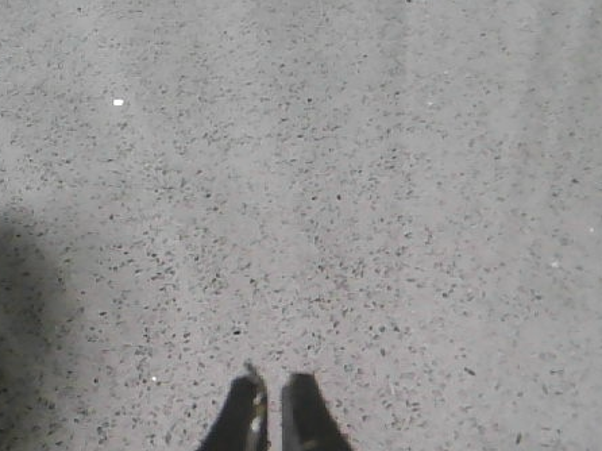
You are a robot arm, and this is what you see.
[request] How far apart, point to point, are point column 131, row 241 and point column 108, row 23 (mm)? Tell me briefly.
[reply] It comes to 210 mm.
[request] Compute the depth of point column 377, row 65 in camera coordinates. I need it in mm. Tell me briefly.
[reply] The camera is 383 mm from point column 377, row 65.
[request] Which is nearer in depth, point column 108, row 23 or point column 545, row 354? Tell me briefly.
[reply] Point column 545, row 354 is closest.
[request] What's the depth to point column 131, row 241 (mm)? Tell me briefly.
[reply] Its depth is about 304 mm.
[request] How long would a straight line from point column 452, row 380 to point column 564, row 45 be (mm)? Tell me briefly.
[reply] Roughly 224 mm in a straight line.
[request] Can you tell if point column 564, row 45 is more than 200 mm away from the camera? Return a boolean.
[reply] true
